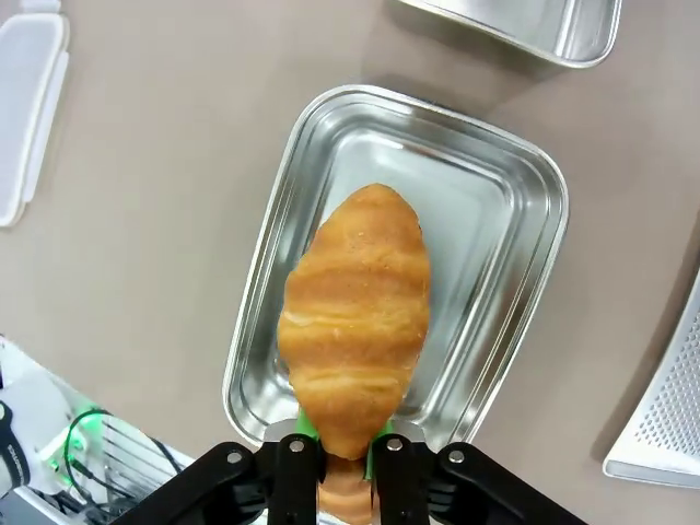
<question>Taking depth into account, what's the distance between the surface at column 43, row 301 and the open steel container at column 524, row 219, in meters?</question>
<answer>0.366 meters</answer>
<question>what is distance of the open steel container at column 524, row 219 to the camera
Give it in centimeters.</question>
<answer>18.2 centimeters</answer>
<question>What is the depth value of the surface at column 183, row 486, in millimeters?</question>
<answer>80 millimeters</answer>
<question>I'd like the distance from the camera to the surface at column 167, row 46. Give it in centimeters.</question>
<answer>21.0 centimeters</answer>
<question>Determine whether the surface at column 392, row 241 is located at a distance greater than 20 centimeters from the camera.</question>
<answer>nope</answer>
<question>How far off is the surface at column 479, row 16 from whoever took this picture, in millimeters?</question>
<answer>183 millimeters</answer>
